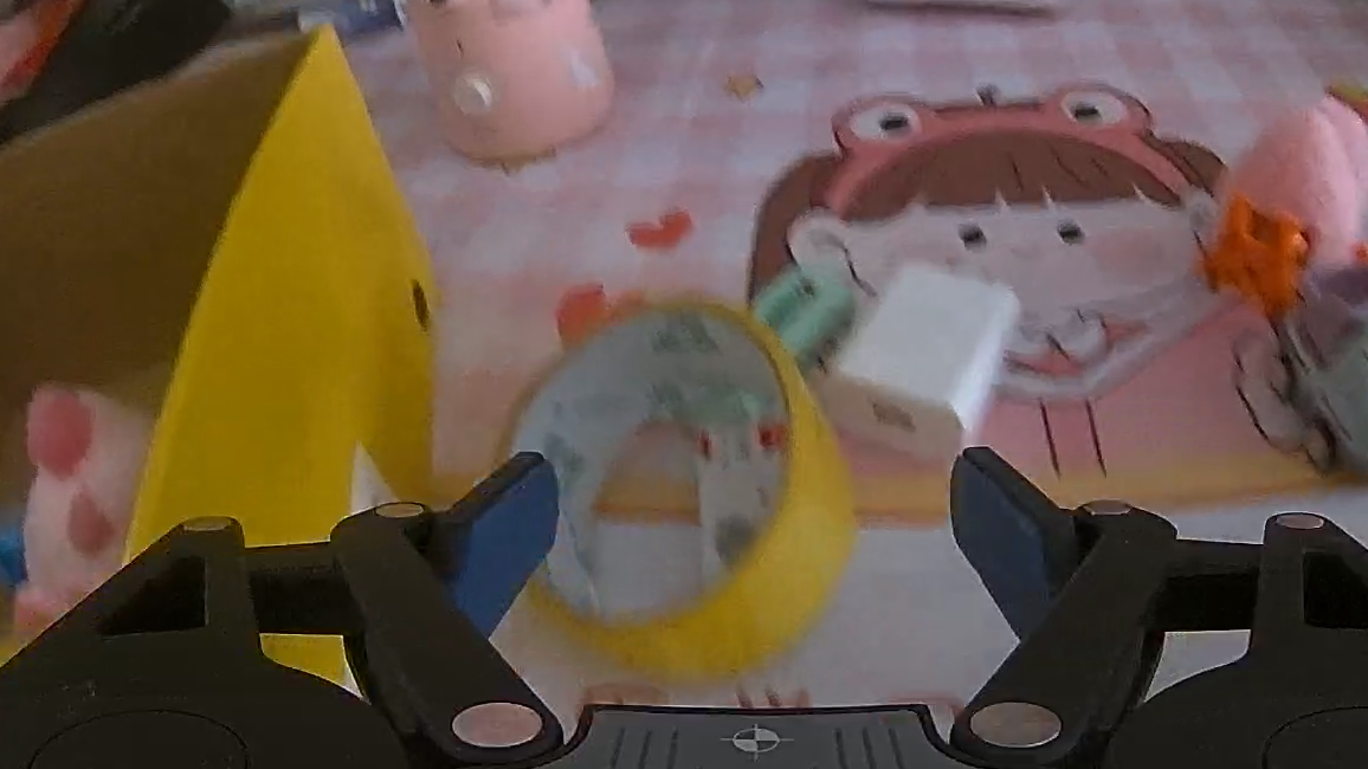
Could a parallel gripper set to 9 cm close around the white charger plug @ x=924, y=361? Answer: Yes.
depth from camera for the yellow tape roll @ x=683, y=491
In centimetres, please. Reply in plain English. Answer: The yellow tape roll @ x=683, y=491 has a depth from the camera of 24.8 cm.
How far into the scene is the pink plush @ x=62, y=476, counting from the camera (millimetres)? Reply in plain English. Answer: The distance between the lens and the pink plush @ x=62, y=476 is 171 mm.
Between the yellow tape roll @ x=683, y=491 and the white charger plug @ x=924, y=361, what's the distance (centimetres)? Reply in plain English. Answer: A straight line from the yellow tape roll @ x=683, y=491 to the white charger plug @ x=924, y=361 would be 7.8 cm long.
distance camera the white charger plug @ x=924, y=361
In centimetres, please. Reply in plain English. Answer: From the viewpoint of this photo, the white charger plug @ x=924, y=361 is 24.2 cm away.
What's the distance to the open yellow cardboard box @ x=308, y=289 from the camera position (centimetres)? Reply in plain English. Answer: Along the camera's viewing axis, the open yellow cardboard box @ x=308, y=289 is 20.4 cm out.
